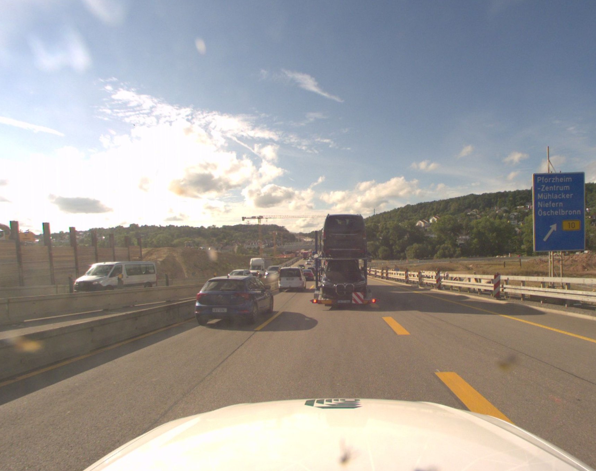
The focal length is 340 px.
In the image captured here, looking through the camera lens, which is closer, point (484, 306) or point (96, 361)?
point (96, 361)

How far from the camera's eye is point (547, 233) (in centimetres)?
1230

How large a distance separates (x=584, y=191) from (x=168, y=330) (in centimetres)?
1545

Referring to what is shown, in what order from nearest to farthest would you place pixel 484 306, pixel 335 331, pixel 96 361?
pixel 96 361 < pixel 335 331 < pixel 484 306

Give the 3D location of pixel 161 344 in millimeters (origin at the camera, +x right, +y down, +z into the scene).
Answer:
(-2912, 2344, 7383)

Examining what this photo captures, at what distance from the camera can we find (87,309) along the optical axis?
13789 mm

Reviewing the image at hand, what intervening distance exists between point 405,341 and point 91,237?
39.8 meters

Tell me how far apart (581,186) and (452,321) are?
334 inches

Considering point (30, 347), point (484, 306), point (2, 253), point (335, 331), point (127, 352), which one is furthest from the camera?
point (2, 253)

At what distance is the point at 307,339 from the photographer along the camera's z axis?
7.41 m

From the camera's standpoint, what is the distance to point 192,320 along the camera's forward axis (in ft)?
30.7

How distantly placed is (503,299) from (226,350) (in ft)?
42.8

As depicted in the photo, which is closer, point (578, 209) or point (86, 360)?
point (86, 360)

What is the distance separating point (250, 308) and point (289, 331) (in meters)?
1.57

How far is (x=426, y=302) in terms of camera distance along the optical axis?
48.1ft

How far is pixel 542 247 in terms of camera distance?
12.3 metres

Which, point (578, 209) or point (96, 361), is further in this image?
point (578, 209)

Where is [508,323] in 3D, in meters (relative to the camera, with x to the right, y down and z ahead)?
(5.82, 2.37, 8.61)

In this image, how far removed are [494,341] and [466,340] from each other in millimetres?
531

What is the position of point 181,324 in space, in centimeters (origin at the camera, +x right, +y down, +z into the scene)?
(-339, 264, 1015)

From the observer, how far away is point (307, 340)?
7.32 meters

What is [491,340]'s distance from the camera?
646 centimetres

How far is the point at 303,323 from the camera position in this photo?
31.8ft
